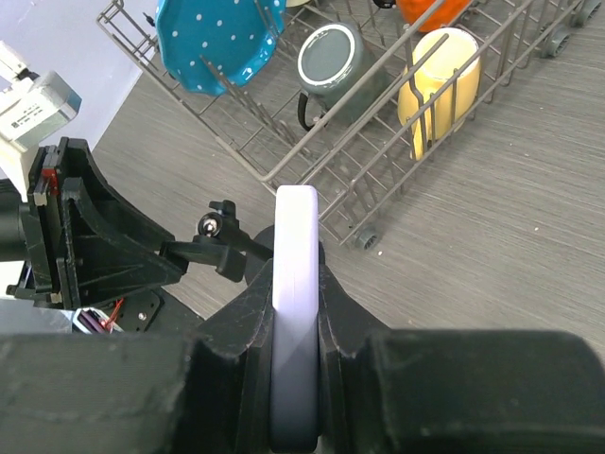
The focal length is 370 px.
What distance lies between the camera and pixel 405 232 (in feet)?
1.48

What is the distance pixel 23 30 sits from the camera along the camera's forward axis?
1.997ft

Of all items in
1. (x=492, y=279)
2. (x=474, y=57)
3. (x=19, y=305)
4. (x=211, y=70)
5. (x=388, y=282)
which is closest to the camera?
(x=474, y=57)

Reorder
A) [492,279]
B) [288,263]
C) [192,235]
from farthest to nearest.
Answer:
[192,235]
[492,279]
[288,263]

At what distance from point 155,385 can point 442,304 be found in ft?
1.39

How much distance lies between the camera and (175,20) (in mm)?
426

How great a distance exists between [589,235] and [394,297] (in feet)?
0.70

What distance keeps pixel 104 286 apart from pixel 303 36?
0.48 metres

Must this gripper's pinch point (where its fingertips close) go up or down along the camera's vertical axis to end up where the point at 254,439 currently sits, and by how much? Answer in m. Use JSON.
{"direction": "down", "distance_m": 0.025}

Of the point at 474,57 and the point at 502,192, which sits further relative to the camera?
the point at 502,192

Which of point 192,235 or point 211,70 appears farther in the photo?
point 192,235

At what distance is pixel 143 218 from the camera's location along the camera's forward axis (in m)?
0.33

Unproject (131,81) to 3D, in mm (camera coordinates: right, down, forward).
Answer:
(-341, -286, 727)

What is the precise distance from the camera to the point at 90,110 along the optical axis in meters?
0.75

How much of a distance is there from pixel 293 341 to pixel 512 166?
429 millimetres

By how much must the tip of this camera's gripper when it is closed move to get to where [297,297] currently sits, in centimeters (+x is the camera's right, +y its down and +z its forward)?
(0.1, 0.0, -5.4)

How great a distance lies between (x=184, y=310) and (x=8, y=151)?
348mm

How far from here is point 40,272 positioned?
25.2 centimetres

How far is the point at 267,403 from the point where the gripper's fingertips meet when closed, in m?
0.07

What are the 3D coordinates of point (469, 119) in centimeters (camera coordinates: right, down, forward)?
(20.9, -13.5, 46.5)

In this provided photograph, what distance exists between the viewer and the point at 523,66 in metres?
0.46

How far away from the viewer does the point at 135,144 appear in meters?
0.67

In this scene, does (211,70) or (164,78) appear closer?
(211,70)

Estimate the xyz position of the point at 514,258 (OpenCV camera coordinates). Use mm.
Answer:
(231, 35, 402)

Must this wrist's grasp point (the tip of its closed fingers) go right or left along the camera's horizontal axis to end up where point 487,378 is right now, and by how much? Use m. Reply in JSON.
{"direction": "right", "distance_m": 0.018}

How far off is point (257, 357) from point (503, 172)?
17.55 inches

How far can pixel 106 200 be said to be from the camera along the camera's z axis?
0.30 meters
